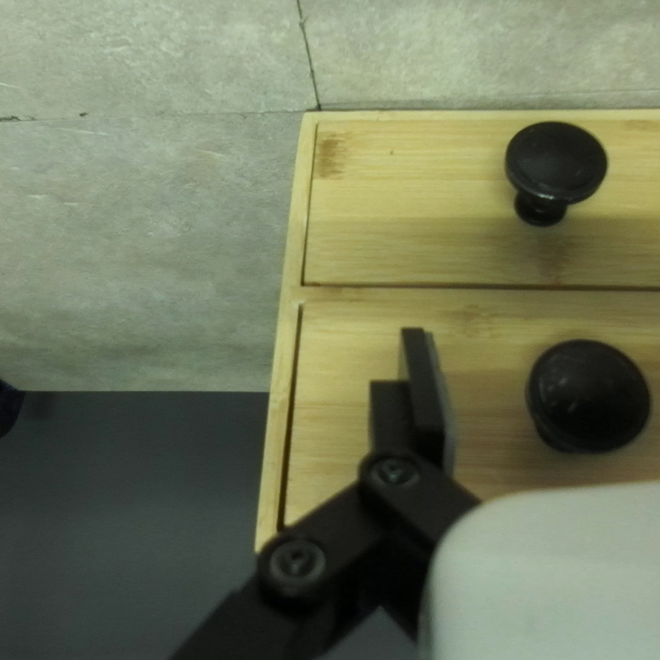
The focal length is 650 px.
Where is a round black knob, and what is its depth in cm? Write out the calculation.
Location: (557, 159)
Endpoints: (511, 182), (606, 158)
Size in the image = √((606 - 511)² + (182 - 158)²) = 98 px
True size ≈ 3.0 cm
Distance from the camera = focal length × true size / size in the image = 650 × 3.0 / 98 = 19.9 cm
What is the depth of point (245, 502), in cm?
54.9
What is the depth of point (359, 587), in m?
0.100
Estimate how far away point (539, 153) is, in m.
0.199
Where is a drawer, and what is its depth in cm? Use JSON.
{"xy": [414, 225], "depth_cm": 21.7}
